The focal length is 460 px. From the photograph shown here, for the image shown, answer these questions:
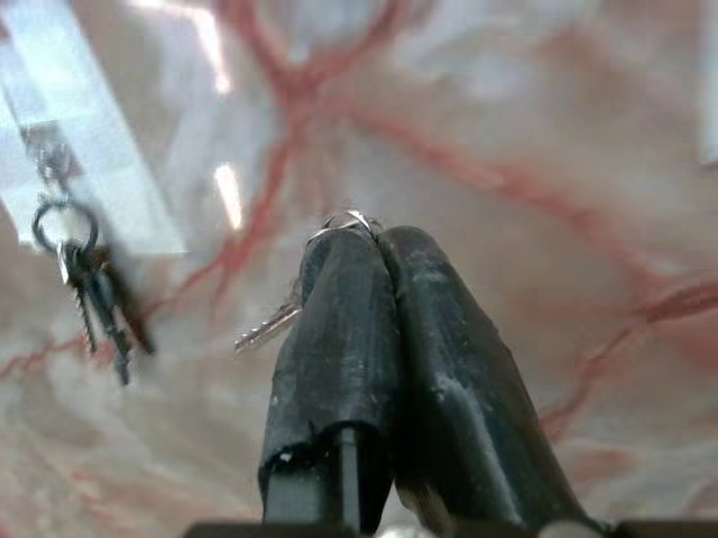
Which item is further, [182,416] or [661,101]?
[182,416]

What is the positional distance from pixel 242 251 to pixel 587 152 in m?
0.137

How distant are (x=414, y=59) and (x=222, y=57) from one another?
0.070m

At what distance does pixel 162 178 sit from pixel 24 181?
0.078m

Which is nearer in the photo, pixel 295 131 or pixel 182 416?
pixel 295 131

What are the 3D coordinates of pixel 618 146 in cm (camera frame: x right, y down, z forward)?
(8.2, -3.6, 13.9)

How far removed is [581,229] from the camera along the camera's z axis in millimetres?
152

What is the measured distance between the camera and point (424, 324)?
2.51 inches

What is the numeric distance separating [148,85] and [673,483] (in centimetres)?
26.5

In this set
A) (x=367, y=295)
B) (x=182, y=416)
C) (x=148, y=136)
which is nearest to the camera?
(x=367, y=295)

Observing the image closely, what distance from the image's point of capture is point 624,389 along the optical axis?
17.2 cm

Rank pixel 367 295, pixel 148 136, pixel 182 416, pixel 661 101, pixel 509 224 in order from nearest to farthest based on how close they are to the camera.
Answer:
pixel 367 295
pixel 661 101
pixel 509 224
pixel 148 136
pixel 182 416

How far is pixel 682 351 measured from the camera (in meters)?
0.160

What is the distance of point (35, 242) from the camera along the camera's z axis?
0.746 ft

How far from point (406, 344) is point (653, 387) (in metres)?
0.153

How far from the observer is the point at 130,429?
0.274m

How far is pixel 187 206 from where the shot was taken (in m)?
0.192

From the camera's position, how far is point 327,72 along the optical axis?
0.154 metres

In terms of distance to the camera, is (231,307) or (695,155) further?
(231,307)

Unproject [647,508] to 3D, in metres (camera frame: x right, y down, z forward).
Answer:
(0.125, 0.107, 0.192)

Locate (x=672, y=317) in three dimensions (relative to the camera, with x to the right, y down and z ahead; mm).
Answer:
(110, 20, 156)

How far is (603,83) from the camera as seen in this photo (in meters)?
0.134

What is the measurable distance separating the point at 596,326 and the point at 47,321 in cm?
27.7
